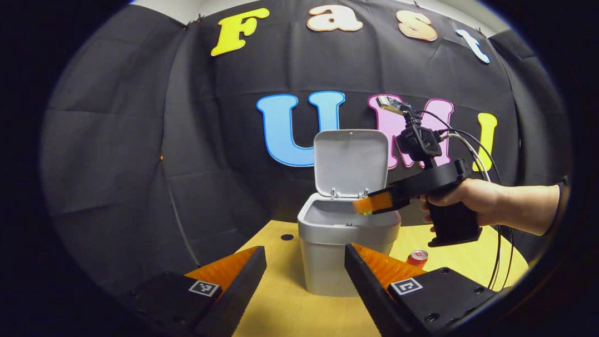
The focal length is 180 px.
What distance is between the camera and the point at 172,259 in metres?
0.595

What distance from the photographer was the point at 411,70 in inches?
18.50

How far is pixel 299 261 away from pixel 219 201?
529 mm

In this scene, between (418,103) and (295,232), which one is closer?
(418,103)

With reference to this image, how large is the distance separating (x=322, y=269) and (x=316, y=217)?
0.195 m

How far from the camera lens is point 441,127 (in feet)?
1.651

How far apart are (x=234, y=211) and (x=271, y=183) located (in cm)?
29.6

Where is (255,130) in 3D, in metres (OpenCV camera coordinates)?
(-0.180, -0.171, 0.686)

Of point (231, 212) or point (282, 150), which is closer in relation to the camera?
point (282, 150)

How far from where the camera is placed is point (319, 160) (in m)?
0.475

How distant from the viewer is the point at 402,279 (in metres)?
0.072

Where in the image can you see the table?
[283,314]

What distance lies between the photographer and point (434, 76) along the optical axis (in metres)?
0.447

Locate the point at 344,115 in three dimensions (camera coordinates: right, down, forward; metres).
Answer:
(0.162, -0.215, 0.601)

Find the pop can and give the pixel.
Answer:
(417, 257)

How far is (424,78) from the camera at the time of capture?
46.4 cm

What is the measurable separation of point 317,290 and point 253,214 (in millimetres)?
578

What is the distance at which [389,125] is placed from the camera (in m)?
0.565
